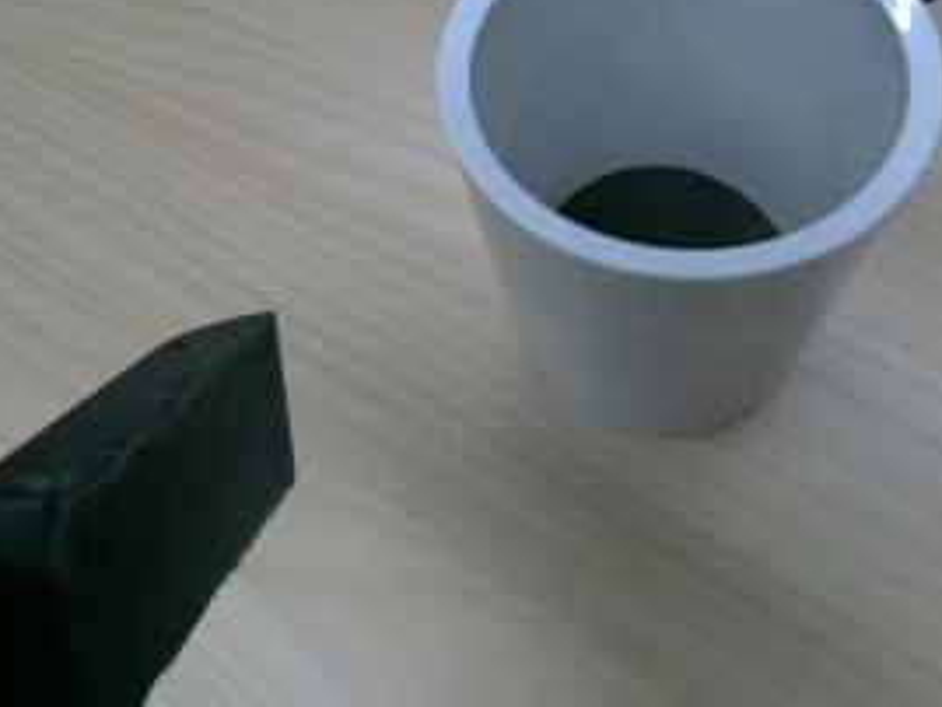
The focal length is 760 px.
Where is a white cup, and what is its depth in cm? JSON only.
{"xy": [688, 33], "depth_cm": 17.2}
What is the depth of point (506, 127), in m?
0.161
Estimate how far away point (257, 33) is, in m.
0.268
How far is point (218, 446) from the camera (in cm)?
7.2
